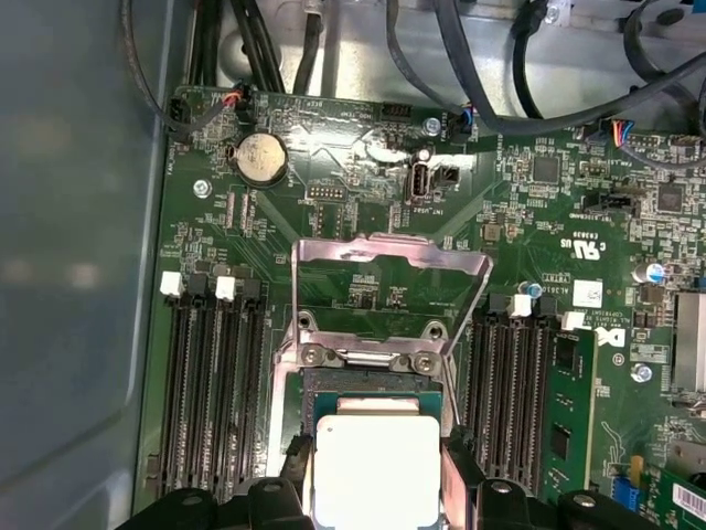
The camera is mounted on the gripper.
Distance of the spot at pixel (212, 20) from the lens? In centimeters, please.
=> 20.1 centimeters
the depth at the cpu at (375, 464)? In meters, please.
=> 0.148 meters
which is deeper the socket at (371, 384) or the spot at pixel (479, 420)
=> the spot at pixel (479, 420)
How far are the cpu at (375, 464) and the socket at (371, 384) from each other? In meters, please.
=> 0.026 meters
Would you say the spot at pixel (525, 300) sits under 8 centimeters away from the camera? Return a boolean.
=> false
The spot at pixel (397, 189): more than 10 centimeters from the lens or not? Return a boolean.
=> true
